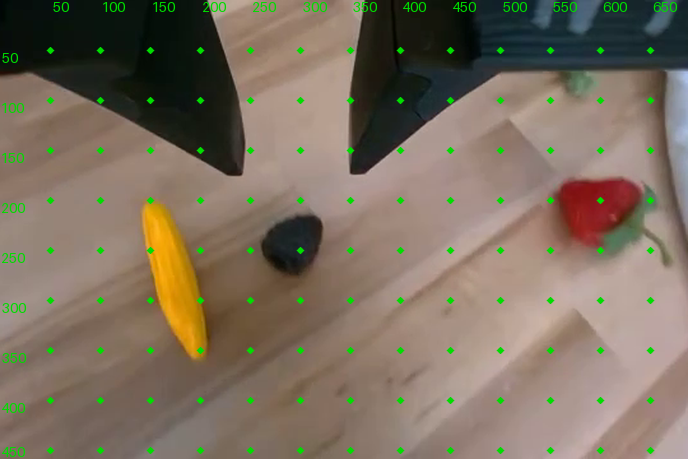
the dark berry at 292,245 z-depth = 16.4 centimeters
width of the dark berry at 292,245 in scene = 2.1 centimeters
